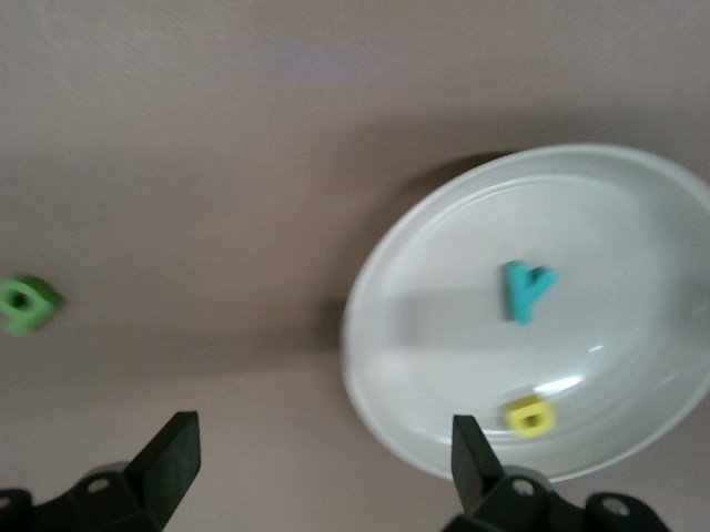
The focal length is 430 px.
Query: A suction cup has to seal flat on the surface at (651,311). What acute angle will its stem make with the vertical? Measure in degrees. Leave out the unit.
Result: 17
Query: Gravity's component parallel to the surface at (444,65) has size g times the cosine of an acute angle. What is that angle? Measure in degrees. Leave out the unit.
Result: 90
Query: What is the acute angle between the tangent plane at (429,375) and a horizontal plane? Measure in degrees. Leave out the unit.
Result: 8
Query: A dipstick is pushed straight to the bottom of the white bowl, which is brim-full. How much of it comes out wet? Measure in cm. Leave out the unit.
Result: 2.0
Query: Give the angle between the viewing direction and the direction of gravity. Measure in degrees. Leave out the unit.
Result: 22
